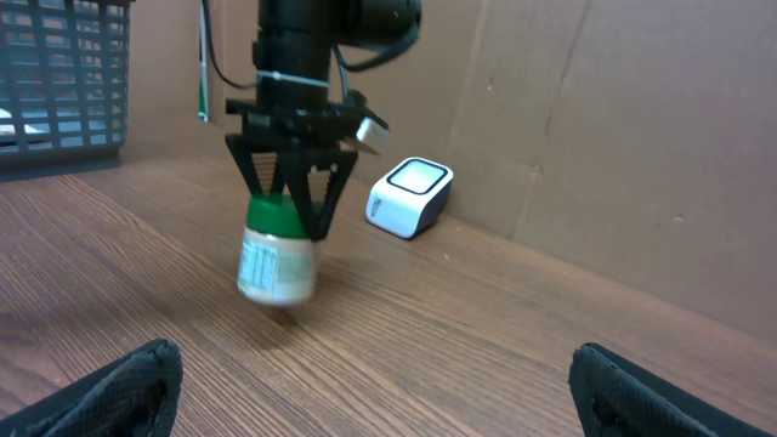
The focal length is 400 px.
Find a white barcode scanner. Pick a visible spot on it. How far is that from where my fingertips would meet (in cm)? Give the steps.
Where the fingertips would meet: at (384, 361), depth ≈ 9.5 cm
White barcode scanner: at (408, 194), depth ≈ 56.9 cm
Ahead = object depth - fingertip depth = 56.9 - 9.5 = 47.4 cm
Right of the fingertips ≈ 3.4 cm
Down from the fingertips ≈ -6.7 cm
Straight-line distance = √(ahead² + right² + down²) = √(47.4² + 3.4² + (-6.7)²) = 48.0 cm
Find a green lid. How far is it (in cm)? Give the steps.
Pixel: (273, 217)
Opposite edges: (248, 214), (299, 216)
Size in the image = √((299 - 248)² + (216 - 214)²) = 51 px
Real size ≈ 4.2 cm
Depth = focal length · real size / size in the image = 400 · 4.2 / 51 = 32.9 cm
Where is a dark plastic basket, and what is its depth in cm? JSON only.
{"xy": [63, 35], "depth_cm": 50.6}
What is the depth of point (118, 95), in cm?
59.0
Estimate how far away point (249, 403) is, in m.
0.29
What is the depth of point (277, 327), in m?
0.37
